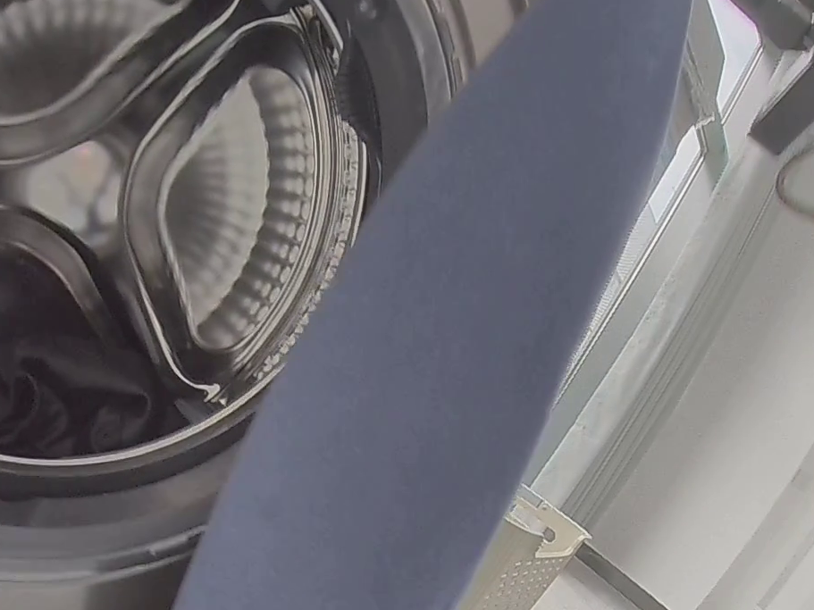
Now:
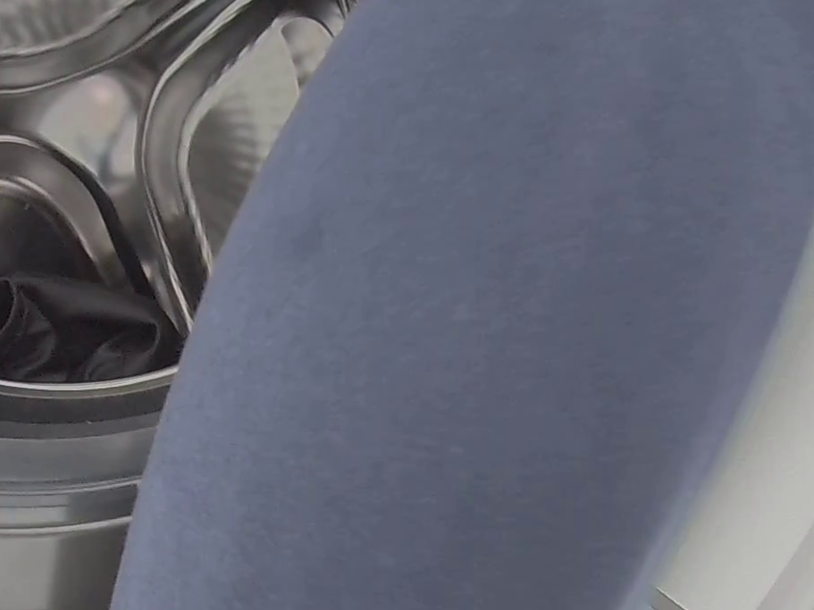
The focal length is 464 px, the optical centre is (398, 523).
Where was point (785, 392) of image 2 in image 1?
[751, 383]
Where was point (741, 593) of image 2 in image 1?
[699, 573]
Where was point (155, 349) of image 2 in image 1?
[148, 417]
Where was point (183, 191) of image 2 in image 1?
[161, 238]
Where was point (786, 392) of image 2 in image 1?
[752, 383]
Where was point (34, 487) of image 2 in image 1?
[76, 554]
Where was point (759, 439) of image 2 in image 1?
[723, 428]
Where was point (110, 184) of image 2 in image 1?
[96, 235]
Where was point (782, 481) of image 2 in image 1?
[742, 469]
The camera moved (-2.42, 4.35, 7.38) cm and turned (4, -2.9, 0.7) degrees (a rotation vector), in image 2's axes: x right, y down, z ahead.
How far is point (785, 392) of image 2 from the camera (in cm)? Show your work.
Match in image 1: (751, 383)
Lens distortion: too large to triangulate
Estimated depth ≈ 175.7 cm
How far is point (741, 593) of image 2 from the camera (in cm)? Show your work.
Match in image 1: (699, 573)
Lens distortion: too large to triangulate
Estimated depth ≈ 186.8 cm
